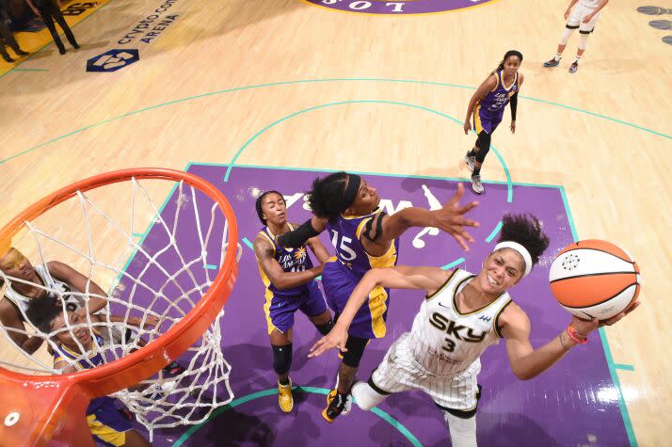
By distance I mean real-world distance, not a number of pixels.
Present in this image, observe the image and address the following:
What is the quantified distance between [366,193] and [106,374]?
5.07 feet

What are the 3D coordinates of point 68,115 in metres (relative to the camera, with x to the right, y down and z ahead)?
(-4.19, -1.69, 6.75)

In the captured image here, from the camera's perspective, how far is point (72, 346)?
2501 mm

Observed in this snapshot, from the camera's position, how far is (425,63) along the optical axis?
7545 mm

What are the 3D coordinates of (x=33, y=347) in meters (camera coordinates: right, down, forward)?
(-1.84, 0.75, 2.56)

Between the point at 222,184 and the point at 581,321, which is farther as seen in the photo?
the point at 222,184

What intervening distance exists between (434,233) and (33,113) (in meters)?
6.54

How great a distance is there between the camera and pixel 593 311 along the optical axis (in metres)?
2.23

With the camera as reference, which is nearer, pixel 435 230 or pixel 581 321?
pixel 581 321

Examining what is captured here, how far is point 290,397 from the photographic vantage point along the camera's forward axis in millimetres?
3207

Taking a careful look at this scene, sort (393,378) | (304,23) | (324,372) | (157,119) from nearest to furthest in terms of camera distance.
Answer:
(393,378), (324,372), (157,119), (304,23)

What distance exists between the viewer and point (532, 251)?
229 centimetres

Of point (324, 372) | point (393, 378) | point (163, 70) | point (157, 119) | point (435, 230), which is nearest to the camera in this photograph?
point (393, 378)

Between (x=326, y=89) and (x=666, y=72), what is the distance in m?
5.23

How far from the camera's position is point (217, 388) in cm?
336

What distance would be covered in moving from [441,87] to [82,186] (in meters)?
5.61

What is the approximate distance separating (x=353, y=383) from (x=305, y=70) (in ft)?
19.4

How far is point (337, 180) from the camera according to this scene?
2.47 meters

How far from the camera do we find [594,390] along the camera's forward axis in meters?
3.30

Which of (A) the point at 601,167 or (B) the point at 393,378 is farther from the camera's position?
(A) the point at 601,167

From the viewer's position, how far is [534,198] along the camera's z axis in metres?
4.92

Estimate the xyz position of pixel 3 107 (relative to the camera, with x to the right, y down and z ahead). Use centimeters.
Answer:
(-544, -189, 703)

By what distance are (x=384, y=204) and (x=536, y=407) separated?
2.46 metres
